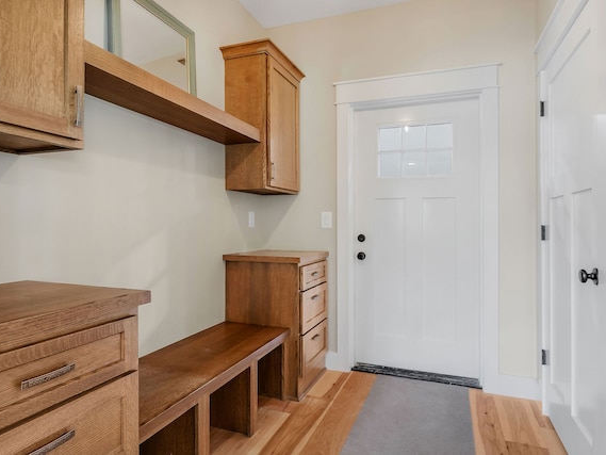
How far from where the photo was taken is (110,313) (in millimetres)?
1033

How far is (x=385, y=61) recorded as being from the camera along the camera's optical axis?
2827 millimetres

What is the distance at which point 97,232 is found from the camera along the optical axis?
162 centimetres

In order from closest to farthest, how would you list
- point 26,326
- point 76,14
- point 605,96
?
point 26,326
point 76,14
point 605,96

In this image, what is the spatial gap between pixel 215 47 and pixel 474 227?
6.89ft

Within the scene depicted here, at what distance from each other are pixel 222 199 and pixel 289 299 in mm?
785

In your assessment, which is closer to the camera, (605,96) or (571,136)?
(605,96)

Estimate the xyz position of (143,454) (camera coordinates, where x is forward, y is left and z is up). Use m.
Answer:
(1.62, 0.68, -0.96)

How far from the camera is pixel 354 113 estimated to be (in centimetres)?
296

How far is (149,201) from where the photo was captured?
6.26 ft

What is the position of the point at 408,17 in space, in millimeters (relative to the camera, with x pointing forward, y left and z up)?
(2764, -745, 1486)

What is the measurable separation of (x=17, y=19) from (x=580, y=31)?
205 cm

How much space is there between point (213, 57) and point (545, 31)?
1.93 metres

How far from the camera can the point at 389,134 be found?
2909 millimetres

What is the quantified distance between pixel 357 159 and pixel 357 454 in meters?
1.95

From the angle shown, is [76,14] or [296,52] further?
[296,52]

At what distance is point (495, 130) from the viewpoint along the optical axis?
8.42ft

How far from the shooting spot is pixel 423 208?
9.21 feet

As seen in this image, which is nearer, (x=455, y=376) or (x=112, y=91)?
(x=112, y=91)

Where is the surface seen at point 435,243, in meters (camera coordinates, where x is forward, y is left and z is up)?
(2.78, -0.94, -0.11)

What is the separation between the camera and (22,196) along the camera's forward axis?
1.33 metres

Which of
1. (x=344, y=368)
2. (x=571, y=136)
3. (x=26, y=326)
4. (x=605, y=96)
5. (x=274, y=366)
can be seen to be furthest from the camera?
(x=344, y=368)

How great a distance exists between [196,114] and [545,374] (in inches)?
94.3
